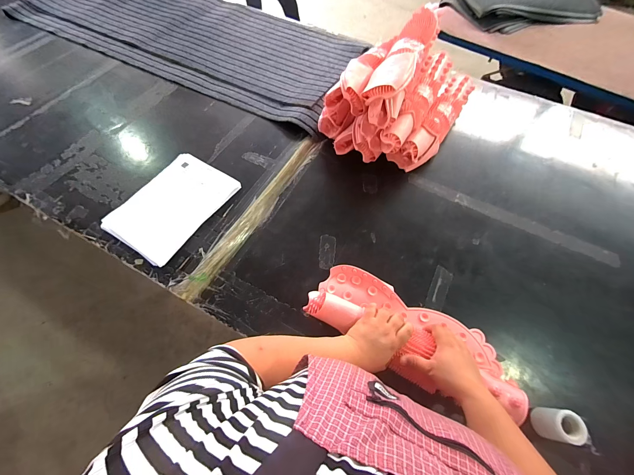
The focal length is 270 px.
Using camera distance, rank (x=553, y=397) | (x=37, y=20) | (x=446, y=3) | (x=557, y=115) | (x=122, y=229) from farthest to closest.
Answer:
(x=446, y=3) > (x=37, y=20) > (x=557, y=115) > (x=122, y=229) > (x=553, y=397)

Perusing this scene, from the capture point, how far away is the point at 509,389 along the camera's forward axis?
1.633 ft

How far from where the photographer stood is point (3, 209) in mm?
1851

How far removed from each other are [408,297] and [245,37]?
125.0cm

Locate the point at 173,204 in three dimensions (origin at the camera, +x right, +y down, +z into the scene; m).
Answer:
(-0.391, -0.090, 0.746)

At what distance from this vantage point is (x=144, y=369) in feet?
4.543

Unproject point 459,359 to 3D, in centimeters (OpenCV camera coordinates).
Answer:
(25.0, 21.4, 48.0)

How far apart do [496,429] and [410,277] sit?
33.9cm

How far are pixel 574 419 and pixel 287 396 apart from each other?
0.542m

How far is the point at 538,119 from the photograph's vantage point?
1073 mm

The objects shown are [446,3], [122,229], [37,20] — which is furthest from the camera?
[446,3]

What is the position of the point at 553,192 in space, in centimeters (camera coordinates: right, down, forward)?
(70.9, -13.5, 82.1)

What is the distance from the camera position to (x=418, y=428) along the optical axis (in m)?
0.293

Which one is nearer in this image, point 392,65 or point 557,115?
point 392,65

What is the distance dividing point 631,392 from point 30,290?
2.409 m

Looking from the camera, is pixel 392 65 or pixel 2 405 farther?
pixel 2 405

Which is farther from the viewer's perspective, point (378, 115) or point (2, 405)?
point (2, 405)

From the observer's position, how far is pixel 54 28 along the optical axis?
47.09 inches

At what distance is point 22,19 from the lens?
123.9 centimetres

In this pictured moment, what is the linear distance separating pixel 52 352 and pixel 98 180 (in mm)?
1199

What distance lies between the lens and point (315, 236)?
0.736 m

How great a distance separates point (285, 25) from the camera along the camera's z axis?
49.36 inches

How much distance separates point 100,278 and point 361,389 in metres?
1.720
